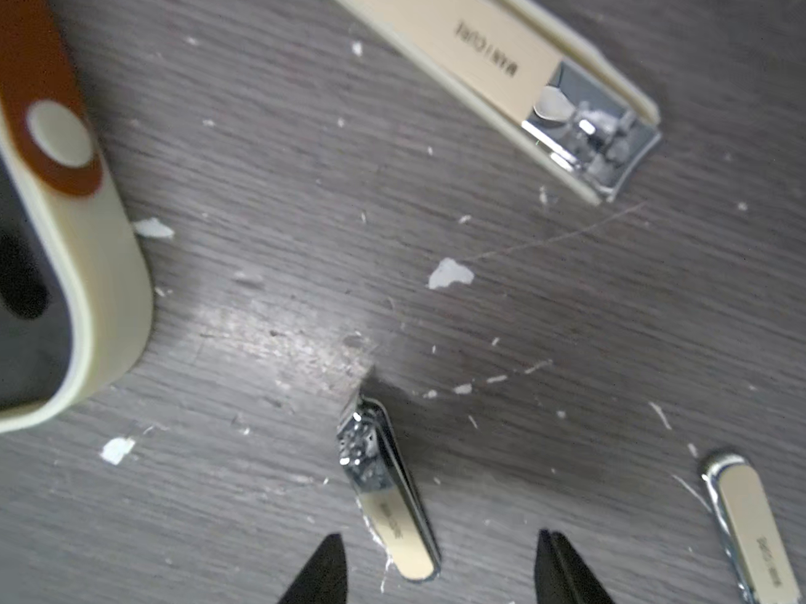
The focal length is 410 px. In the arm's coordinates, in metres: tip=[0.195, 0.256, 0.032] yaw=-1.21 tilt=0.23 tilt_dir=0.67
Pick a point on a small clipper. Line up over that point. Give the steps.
Small clipper: pixel (386, 493)
Where the gripper would land: (466, 489)
Offset right in the image ≈ -0.022 m
Offset up in the image ≈ 0.000 m
Image right, in the arm's axes = (cos(yaw), sin(yaw)) = (cos(-1.21), sin(-1.21)) = (0.353, -0.936)
Image up, in the arm's axes = (-sin(yaw), cos(yaw)) = (0.936, 0.353)
Move = offset right × image right + offset up × image up = -0.022 × (0.353, -0.936) + 0.000 × (0.936, 0.353) = (-0.008, 0.021) m
New position = tip + move = (0.195, 0.256) + (-0.008, 0.021) = (0.187, 0.277) m
Distance to move = √((-0.008)² + 0.021²) = 0.022 m
Lined up before the move (within 0.02 m)? 0.022 ≥ 0.02, so no
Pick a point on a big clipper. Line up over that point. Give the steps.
Big clipper: pixel (483, 64)
Where the gripper would land: (466, 489)
Offset right in the image ≈ 0.004 m
Offset up in the image ≈ 0.096 m
Image right, in the arm's axes = (cos(yaw), sin(yaw)) = (cos(-1.21), sin(-1.21)) = (0.353, -0.936)
Image up, in the arm's axes = (-sin(yaw), cos(yaw)) = (0.936, 0.353)
Move = offset right × image right + offset up × image up = 0.004 × (0.353, -0.936) + 0.096 × (0.936, 0.353) = (0.091, 0.030) m
New position = tip + move = (0.195, 0.256) + (0.091, 0.030) = (0.286, 0.286) m
Distance to move = √(0.091² + 0.030²) = 0.096 m
Lined up before the move (within 0.02 m)? 0.096 ≥ 0.02, so no
